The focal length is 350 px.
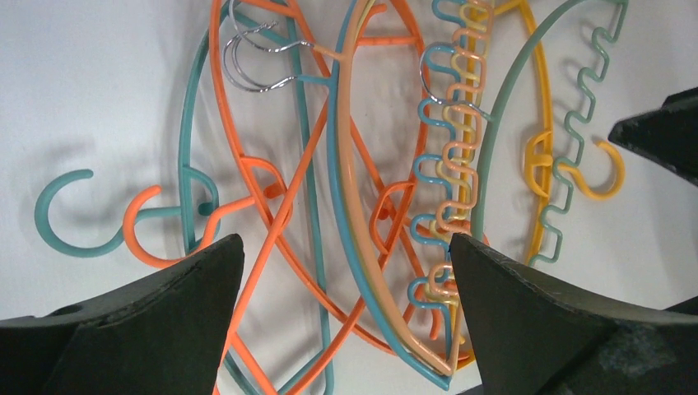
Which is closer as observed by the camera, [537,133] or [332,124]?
[332,124]

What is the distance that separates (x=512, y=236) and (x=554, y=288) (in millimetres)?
258

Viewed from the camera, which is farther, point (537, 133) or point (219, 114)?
point (537, 133)

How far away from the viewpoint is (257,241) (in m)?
0.277

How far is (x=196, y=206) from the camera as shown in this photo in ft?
0.863

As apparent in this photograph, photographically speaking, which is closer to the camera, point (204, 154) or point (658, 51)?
point (204, 154)

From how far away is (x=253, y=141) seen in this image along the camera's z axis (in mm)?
282

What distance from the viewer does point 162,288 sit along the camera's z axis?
8.9 centimetres

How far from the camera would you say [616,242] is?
34.9cm

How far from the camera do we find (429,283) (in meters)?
0.256

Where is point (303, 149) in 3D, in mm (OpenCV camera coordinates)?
(-38, -40, 285)

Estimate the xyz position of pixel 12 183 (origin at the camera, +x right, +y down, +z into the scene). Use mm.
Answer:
(-237, -11, 246)

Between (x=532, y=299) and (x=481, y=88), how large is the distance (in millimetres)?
241

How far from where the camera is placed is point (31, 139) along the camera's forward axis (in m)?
0.250

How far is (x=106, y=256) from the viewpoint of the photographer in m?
0.255

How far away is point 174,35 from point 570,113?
359 millimetres

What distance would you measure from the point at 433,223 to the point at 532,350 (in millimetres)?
198

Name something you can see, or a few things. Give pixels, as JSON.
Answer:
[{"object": "orange hanger", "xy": [248, 164]}]
